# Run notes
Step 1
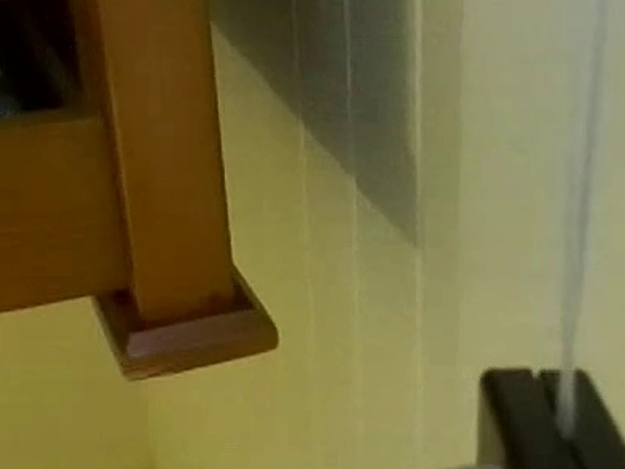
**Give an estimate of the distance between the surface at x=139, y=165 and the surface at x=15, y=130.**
~4.7 centimetres

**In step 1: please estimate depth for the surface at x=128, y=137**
It's about 43.3 centimetres away.

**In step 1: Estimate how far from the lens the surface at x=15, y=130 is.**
The depth is 43.7 centimetres.

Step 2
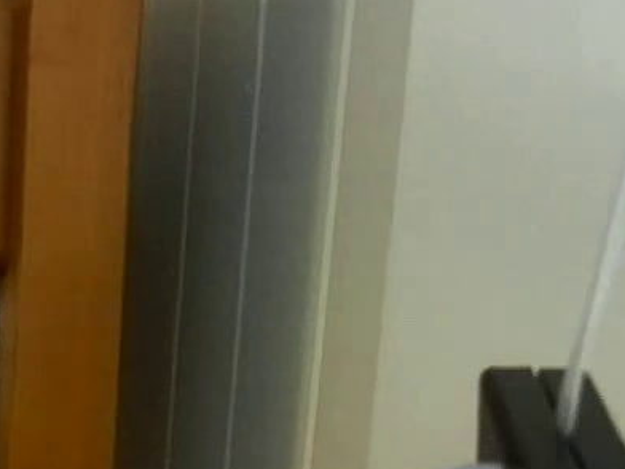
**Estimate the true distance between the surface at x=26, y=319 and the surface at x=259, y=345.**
I'd say 12.8 centimetres.

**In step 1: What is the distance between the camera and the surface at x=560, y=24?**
The camera is 31.0 centimetres from the surface at x=560, y=24.

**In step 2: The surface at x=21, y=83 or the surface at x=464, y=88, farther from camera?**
The surface at x=21, y=83 lies farther out.

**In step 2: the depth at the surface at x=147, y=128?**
Its depth is about 66.8 centimetres.

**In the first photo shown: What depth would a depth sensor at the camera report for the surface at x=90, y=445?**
Close to 172.8 centimetres.

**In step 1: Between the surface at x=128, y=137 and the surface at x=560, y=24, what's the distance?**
It comes to 18.3 centimetres.

